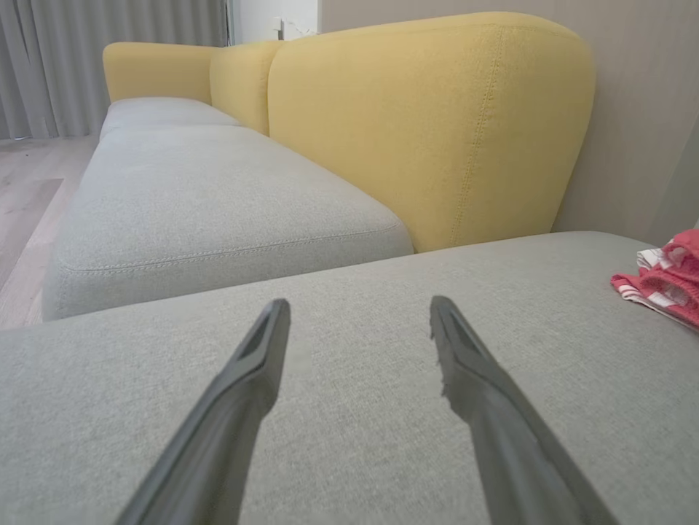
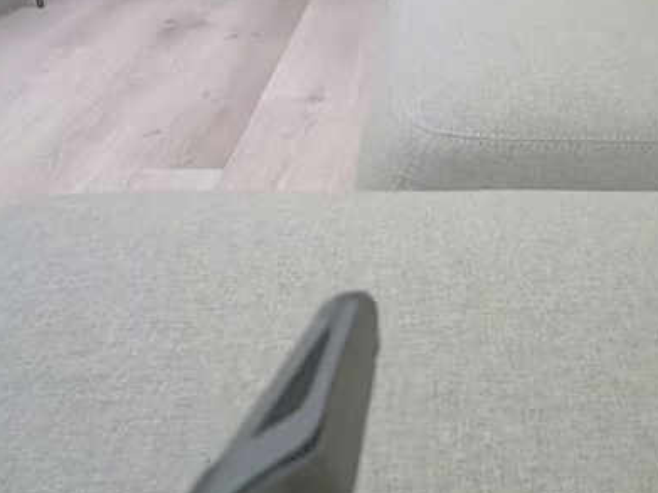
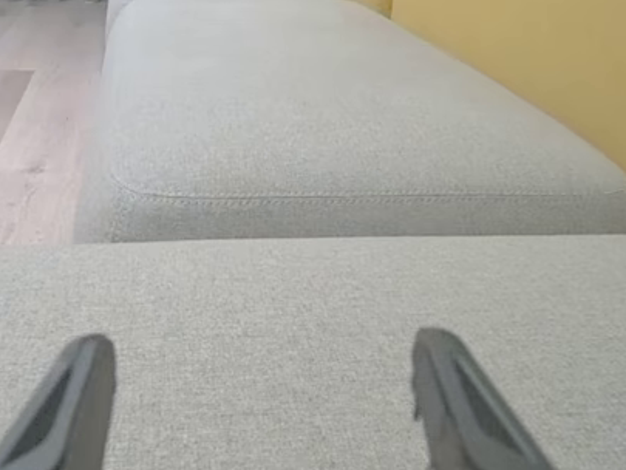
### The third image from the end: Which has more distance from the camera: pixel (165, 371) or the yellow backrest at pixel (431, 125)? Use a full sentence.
Checking the yellow backrest at pixel (431, 125) against pixel (165, 371), the farther from the camera turns out to be the yellow backrest at pixel (431, 125).

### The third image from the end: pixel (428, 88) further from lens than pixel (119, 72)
no

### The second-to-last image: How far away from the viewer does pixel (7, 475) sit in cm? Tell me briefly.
The distance between the lens and pixel (7, 475) is 30 centimeters.

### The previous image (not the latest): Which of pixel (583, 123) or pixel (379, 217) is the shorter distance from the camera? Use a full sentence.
Between pixel (583, 123) and pixel (379, 217), the one that comes first in depth is pixel (379, 217).

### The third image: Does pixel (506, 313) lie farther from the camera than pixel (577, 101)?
no

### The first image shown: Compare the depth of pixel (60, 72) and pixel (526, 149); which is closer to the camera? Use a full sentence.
In the depth comparison of pixel (60, 72) and pixel (526, 149), the closer one is pixel (526, 149).

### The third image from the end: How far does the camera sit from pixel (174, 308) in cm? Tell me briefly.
The photo places pixel (174, 308) at a depth of 31 centimeters.

